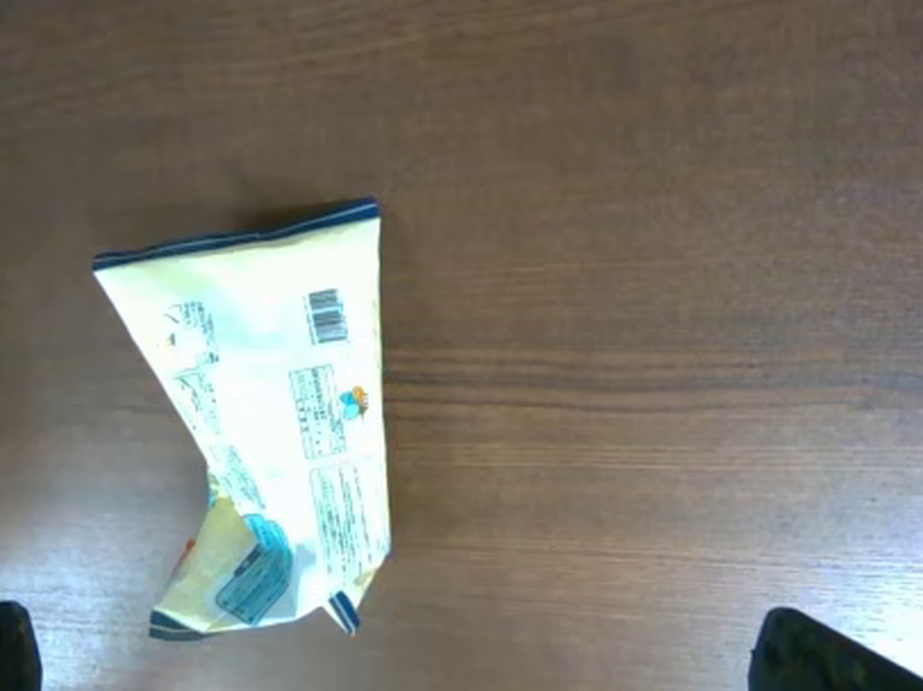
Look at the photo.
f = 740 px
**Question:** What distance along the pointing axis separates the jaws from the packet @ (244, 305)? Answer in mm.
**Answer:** 257 mm

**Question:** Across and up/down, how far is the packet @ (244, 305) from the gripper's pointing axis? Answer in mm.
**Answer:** left by 71 mm / down by 44 mm

